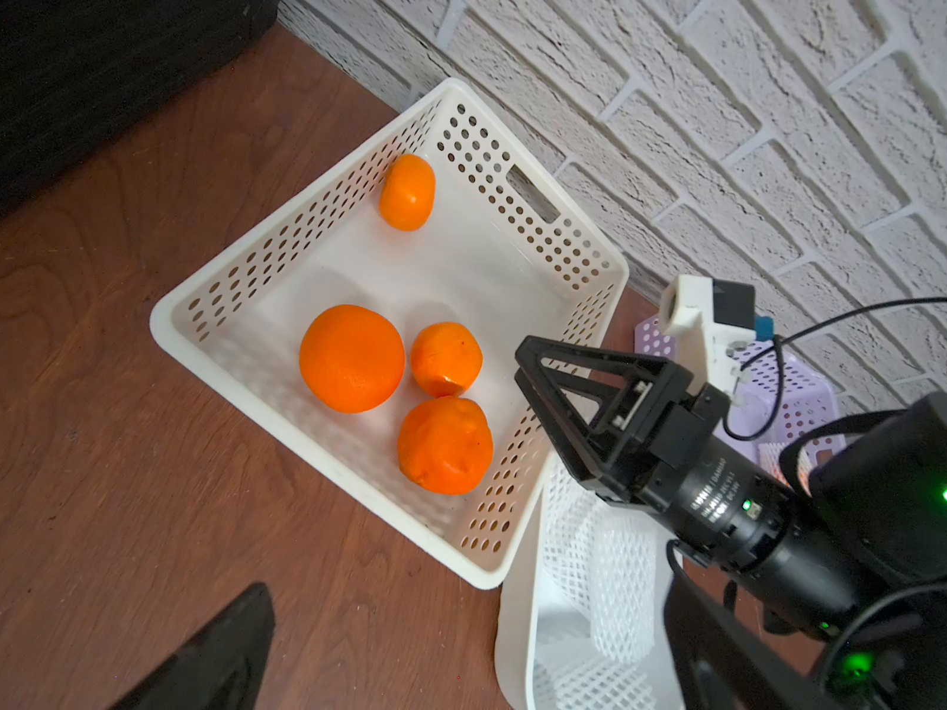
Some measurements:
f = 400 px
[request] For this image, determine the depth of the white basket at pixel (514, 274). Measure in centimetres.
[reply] 45.4 cm
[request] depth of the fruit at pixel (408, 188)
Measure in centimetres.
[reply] 35.9 cm
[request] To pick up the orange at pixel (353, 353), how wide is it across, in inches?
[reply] 2.9 in
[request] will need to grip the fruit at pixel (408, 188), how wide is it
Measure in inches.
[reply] 1.8 in
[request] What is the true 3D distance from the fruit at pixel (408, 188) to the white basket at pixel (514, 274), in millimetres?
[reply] 152 mm
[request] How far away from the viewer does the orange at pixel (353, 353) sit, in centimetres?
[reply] 28.3 cm
